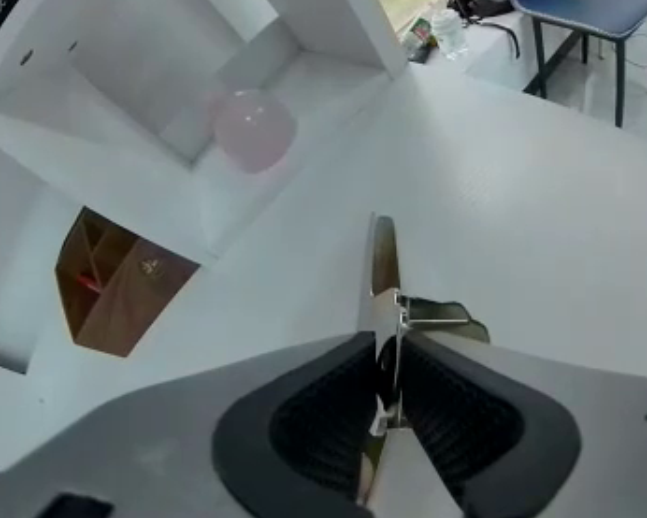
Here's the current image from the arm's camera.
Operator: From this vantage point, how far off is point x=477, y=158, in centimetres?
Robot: 15.0 cm from the camera.
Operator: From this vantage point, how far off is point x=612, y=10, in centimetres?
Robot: 33.9 cm from the camera.
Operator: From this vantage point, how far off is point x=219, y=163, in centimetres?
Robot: 35.8 cm from the camera.
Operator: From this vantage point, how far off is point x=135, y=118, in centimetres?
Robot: 34.6 cm from the camera.
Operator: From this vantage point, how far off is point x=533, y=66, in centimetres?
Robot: 73.4 cm from the camera.
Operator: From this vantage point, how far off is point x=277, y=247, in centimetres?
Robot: 23.2 cm from the camera.
